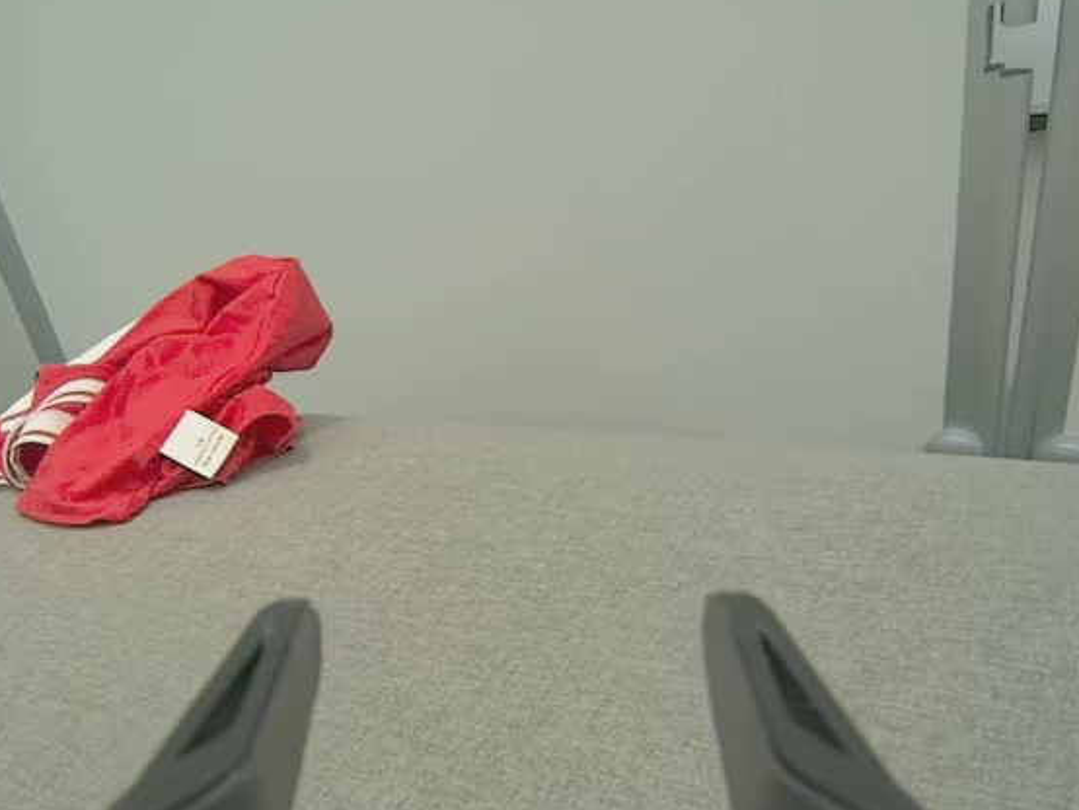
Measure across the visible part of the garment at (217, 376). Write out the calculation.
Actual size ≈ 19.1 cm
Edges: (20, 494), (325, 313)
Apparent size = sqrt((325 - 20)^2 + (494 - 313)^2) = 355 px
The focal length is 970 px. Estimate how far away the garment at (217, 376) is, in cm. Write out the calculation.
Depth = focal length * actual size / apparent size = 970 * 19.1 / 355 = 52.2 cm
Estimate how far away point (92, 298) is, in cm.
106.8
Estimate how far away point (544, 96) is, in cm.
69.1
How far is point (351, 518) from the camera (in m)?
0.417
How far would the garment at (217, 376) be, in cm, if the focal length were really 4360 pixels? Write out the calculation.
Depth = focal length * actual size / apparent size = 4360 * 19.1 / 355 = 234.6 cm
